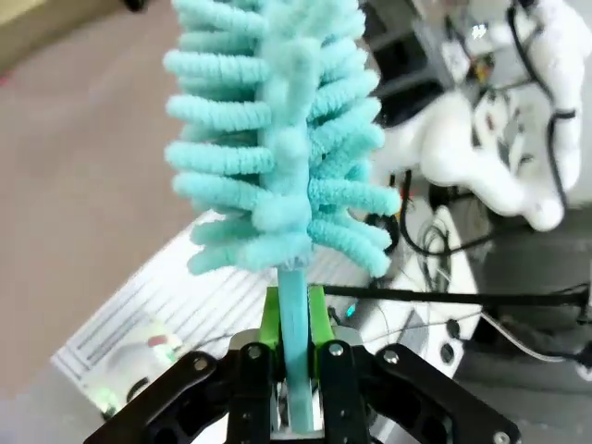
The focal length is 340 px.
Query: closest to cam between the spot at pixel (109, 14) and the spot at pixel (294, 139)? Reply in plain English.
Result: The spot at pixel (294, 139) is closer to the camera.
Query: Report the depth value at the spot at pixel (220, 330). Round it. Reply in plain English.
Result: Maybe 29 in.
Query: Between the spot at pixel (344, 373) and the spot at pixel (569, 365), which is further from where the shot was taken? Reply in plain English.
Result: The spot at pixel (569, 365).
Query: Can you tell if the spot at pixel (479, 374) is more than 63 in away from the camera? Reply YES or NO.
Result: YES.
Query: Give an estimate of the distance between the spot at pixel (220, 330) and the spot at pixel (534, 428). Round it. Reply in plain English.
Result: Estimated: 92 in.
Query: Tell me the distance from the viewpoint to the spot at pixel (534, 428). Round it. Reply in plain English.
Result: Approximately 63 in.
